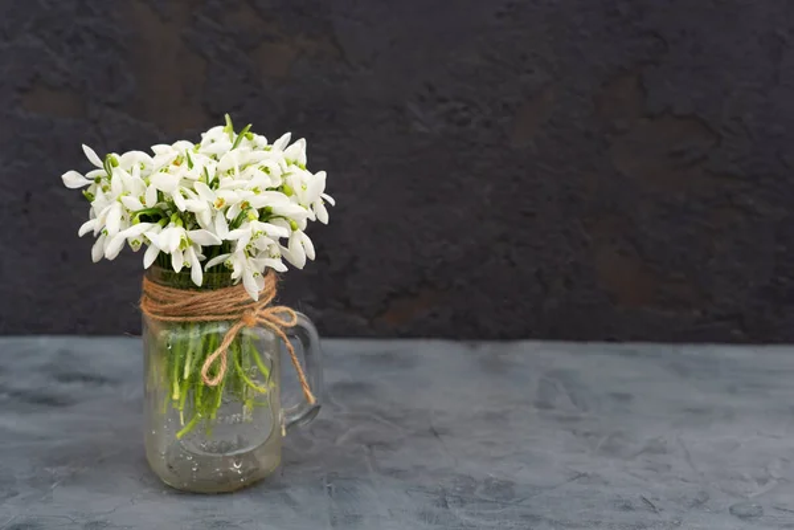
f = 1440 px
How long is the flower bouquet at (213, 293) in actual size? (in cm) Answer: 21.5 centimetres
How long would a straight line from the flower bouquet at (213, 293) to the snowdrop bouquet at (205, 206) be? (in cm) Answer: 6.1 centimetres
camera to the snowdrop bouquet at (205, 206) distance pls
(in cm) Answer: 83.5 centimetres
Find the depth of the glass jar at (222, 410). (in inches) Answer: 35.3 inches
